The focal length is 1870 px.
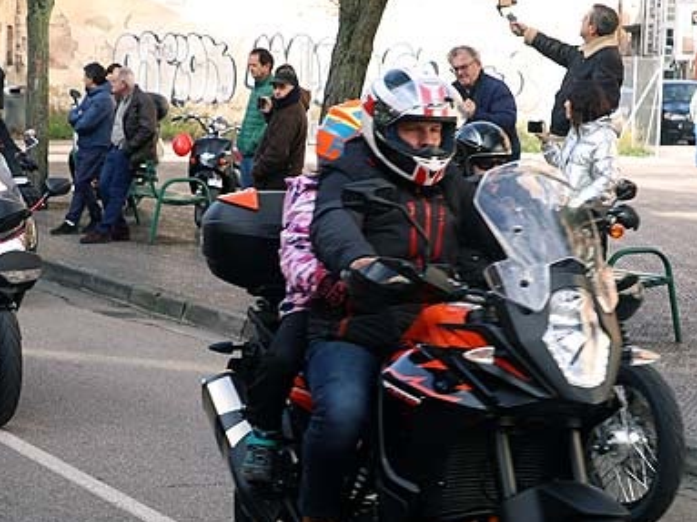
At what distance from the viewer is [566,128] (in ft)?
37.7

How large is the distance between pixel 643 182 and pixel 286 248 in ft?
91.3

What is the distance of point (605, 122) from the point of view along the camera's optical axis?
11.4 meters

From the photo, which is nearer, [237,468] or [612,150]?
[237,468]

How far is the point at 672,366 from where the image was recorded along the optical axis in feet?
37.3

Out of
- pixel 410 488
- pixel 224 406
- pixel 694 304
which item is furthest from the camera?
pixel 694 304

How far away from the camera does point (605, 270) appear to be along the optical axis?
5.32m

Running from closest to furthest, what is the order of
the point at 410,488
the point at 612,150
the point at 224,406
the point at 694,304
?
the point at 410,488 < the point at 224,406 < the point at 612,150 < the point at 694,304

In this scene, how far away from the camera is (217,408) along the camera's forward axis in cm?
613

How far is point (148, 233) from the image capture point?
19512 mm

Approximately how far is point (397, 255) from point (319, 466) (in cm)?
70

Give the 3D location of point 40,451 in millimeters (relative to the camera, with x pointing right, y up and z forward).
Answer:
(-1431, -889, 8698)

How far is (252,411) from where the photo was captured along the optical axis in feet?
19.7

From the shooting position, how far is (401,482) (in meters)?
5.16

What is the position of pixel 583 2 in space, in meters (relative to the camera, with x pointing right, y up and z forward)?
(6.34, 6.97, 50.79)

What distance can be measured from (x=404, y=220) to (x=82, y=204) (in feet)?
45.9

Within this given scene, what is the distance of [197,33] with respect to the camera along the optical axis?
47001 mm

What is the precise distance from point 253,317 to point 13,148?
4649 mm

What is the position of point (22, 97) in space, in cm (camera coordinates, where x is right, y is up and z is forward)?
(-554, 278, 3195)

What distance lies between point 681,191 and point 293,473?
988 inches

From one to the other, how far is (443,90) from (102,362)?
635cm

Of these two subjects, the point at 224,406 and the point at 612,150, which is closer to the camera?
the point at 224,406
